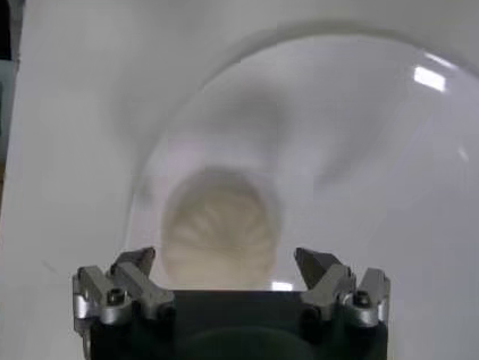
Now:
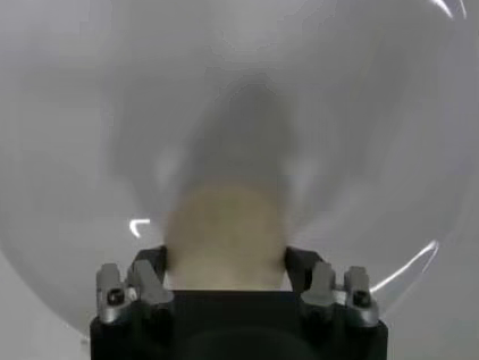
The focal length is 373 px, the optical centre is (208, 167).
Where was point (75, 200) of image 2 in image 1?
hidden
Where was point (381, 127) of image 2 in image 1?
[475, 265]
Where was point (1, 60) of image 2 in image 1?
[159, 197]
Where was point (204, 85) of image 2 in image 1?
[324, 223]
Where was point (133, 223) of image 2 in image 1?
hidden
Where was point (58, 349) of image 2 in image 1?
out of view
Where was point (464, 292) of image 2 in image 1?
out of view
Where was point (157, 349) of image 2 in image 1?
on the gripper
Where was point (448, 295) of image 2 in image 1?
out of view
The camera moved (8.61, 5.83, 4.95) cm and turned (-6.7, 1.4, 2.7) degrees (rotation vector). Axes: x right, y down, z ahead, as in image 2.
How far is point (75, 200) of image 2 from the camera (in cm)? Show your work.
Match in image 1: hidden, so can't triangulate
Depth ~ 24.8 cm
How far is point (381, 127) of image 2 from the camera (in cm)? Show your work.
Match in image 1: (475, 265)
Lens distortion: small
Without the rotation = (475, 265) rotated by (6.7, -1.4, -2.7) degrees = (459, 206)
Shift in y = 206 - 127 = 79 px
Pixels from centre = 206 - 167 = 39 px
Depth = (focal length * move down - pixels from centre * move ahead) / shift = (373 * 5.83 - 39 * 4.95) / 79 = (2174.59 - 193.05) / 79 = 1981.54 / 79 = 25.1 cm
